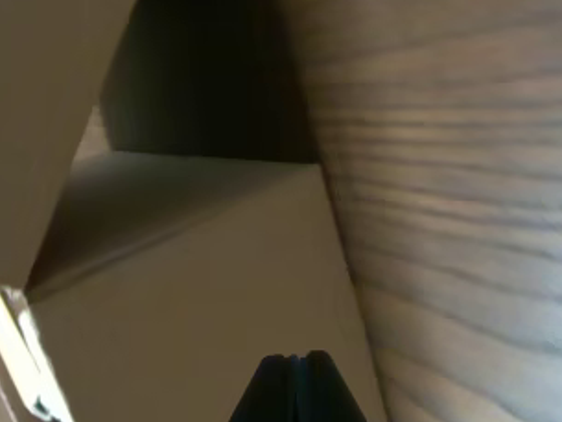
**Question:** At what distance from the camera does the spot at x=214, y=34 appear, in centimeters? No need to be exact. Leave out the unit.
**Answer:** 21

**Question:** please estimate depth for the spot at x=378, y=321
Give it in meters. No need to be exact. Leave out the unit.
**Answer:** 0.20

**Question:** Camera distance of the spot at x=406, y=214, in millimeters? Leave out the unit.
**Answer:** 171

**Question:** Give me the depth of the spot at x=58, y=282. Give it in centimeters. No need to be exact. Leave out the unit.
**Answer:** 15

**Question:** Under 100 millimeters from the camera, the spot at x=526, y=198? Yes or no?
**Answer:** no

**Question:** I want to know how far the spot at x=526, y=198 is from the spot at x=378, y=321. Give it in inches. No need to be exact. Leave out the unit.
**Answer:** 3

